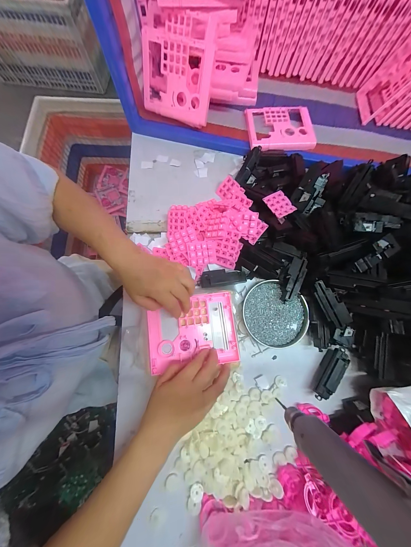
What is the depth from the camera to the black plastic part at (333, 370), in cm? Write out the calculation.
Opposite edges: (343, 348), (317, 399)
True size across the view ~ 11.2 cm
Size in the image = sqrt((343 - 317)**2 + (399 - 348)**2) = 57 px
Focal length ~ 180 px
Distance from the camera = focal length * true size / size in the image = 180 * 11.2 / 57 = 35.4 cm
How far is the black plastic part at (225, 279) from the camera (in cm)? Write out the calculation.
Opposite edges: (198, 281), (246, 276)
True size across the view ~ 10.3 cm
Size in the image = sqrt((246 - 198)**2 + (281 - 276)**2) = 48 px
Distance from the camera = focal length * true size / size in the image = 180 * 10.3 / 48 = 38.6 cm
